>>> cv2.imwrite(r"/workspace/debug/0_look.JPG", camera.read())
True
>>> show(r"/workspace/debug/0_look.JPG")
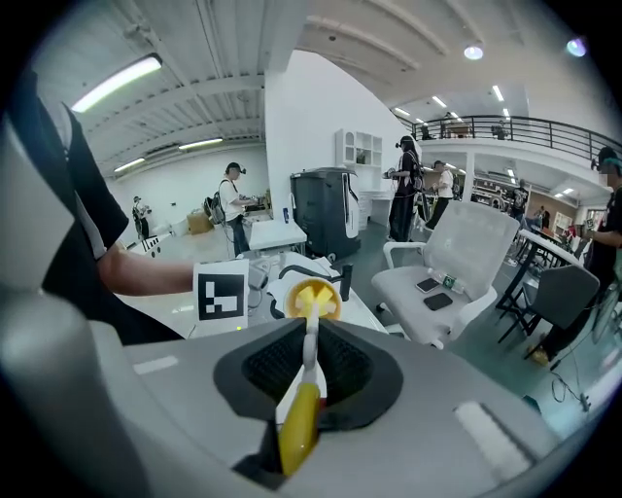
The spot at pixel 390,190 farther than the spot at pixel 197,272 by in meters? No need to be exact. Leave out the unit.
2.88
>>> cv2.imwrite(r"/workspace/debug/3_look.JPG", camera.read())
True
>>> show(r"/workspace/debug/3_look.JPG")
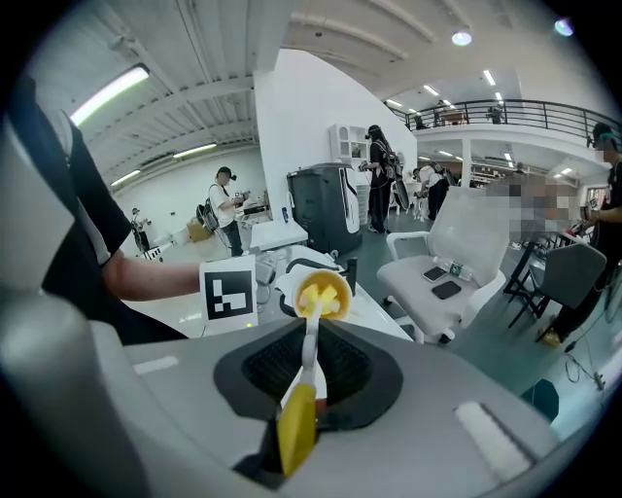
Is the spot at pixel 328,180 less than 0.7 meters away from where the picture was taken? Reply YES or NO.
NO.
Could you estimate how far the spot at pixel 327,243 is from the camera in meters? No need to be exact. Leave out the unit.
1.59
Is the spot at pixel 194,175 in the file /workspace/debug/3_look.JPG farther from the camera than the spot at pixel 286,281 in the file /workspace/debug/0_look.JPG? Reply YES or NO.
YES.
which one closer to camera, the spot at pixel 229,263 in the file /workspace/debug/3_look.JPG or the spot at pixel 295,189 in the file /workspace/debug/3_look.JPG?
spot at pixel 229,263 in the file /workspace/debug/3_look.JPG
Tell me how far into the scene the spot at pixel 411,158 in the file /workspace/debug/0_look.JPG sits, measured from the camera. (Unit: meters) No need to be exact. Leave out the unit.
1.58
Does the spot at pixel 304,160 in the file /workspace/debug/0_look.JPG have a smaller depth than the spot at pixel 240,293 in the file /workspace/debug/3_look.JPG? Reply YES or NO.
NO.
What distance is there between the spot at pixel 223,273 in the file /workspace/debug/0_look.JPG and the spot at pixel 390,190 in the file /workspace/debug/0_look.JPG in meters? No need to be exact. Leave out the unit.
3.66
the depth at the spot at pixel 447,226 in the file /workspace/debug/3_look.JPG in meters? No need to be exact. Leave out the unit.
0.66
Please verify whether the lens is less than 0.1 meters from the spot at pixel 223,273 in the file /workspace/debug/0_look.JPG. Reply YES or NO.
NO.
